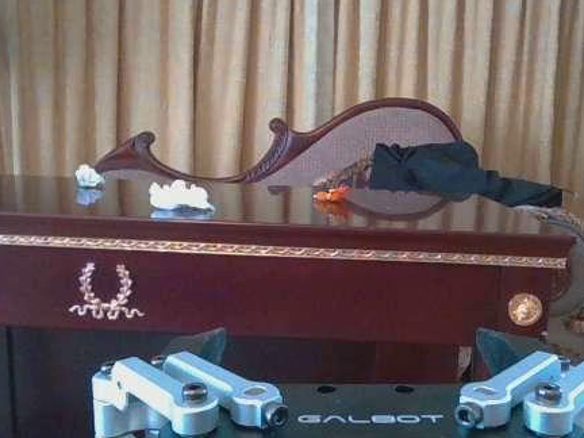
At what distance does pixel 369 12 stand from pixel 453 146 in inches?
47.34

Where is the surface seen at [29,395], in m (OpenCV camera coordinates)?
(-0.571, 0.385, 1.182)

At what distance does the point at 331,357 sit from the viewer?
3.673 ft

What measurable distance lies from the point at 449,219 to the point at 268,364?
57.7cm

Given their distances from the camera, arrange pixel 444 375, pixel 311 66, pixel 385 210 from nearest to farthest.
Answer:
pixel 385 210 → pixel 444 375 → pixel 311 66

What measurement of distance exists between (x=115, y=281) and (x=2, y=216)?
0.160 metres

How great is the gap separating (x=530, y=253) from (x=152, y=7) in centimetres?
251.4

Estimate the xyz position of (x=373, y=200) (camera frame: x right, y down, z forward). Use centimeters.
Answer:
(14.1, -3.2, 89.6)

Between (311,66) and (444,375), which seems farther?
(311,66)

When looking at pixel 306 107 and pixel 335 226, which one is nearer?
pixel 335 226

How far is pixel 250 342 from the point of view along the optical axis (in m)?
1.118

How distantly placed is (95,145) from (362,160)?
152.6 centimetres

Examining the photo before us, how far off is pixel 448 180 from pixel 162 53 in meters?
1.785

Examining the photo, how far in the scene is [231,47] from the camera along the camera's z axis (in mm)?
2681

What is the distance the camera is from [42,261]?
68.7 cm

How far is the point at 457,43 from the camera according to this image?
103.91 inches

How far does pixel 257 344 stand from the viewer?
1.124 metres

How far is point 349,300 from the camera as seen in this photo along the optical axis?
0.667m

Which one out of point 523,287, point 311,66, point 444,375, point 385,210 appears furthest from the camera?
point 311,66

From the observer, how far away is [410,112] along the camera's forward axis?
2.147 m

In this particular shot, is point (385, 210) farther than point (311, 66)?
No

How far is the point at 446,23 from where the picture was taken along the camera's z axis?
2.593m

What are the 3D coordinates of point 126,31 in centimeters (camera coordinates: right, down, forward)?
(-82.6, -94.1, 268.7)
